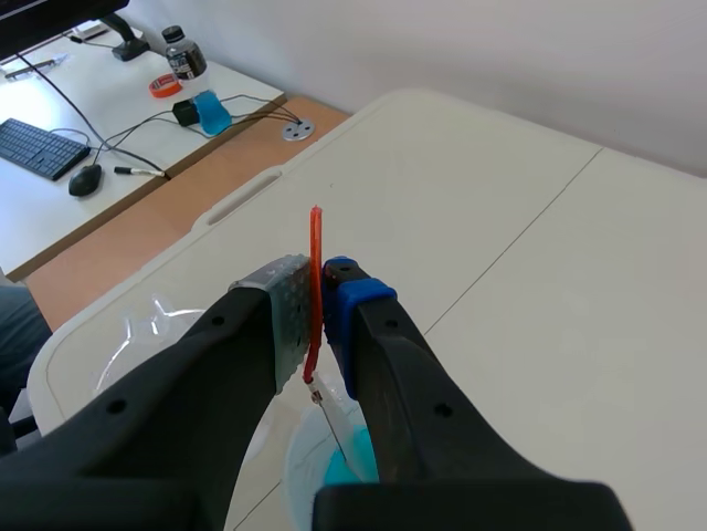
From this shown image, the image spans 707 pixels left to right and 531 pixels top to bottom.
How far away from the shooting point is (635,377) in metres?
0.30

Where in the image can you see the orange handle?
(316, 232)

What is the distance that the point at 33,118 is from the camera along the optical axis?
117.1cm

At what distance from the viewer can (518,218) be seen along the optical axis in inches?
15.76

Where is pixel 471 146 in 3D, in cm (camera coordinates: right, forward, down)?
(12.1, 47.3, -12.7)

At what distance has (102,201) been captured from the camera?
2.896 feet

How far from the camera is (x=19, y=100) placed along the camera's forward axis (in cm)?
126.8

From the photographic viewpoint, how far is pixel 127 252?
31.17 inches

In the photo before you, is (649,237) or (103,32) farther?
(103,32)

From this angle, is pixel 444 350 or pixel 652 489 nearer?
pixel 652 489

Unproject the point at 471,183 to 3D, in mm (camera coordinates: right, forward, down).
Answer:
(112, 439, -81)

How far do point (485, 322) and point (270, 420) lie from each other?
7.14 inches

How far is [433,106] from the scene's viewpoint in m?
0.53

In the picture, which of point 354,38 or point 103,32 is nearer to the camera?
point 354,38

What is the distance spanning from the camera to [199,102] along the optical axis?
93.6 cm

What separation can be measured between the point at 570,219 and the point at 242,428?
1.228ft

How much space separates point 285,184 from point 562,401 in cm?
34.6

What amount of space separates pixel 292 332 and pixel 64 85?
1557mm
